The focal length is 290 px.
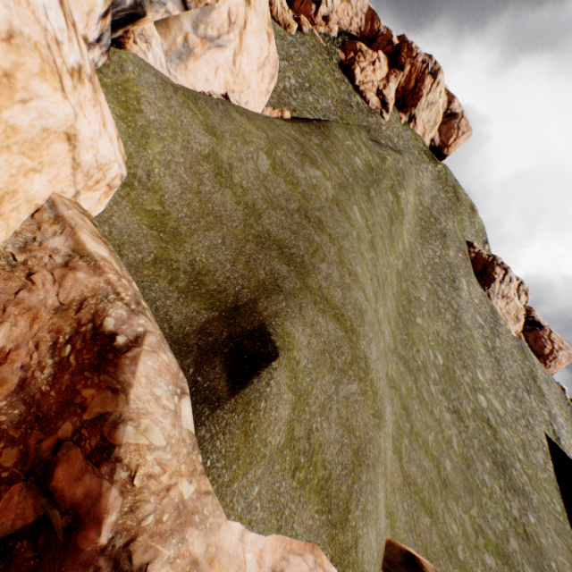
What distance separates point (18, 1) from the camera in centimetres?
398

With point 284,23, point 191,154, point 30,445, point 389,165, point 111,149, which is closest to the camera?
point 30,445

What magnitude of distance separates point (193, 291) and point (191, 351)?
6.09 feet

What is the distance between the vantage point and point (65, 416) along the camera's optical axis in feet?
15.7

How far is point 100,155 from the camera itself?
21.9 feet

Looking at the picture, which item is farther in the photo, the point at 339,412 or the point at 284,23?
the point at 284,23

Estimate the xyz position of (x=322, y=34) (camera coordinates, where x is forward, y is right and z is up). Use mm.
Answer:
(50281, 6364, 44232)

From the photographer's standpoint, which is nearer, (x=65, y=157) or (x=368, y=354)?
(x=65, y=157)

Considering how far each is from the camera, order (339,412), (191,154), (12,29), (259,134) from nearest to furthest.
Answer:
1. (12,29)
2. (339,412)
3. (191,154)
4. (259,134)

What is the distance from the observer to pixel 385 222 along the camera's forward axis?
901 inches

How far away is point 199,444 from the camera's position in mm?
5945

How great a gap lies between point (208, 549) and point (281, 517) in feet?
7.73

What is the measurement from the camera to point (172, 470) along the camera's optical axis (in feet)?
16.1

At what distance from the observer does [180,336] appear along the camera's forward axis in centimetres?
720

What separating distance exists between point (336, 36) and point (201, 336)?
65.9m

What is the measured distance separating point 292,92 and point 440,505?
4063 cm

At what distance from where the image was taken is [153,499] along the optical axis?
4.40 m

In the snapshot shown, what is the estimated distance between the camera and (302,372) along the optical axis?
823 cm

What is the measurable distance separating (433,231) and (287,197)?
113 feet

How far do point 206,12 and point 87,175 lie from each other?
35.2ft

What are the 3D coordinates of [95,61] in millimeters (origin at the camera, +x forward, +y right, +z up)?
(7969, -5317, 6263)

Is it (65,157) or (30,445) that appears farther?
(65,157)

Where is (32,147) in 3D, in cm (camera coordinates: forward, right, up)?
(481, -426, 234)
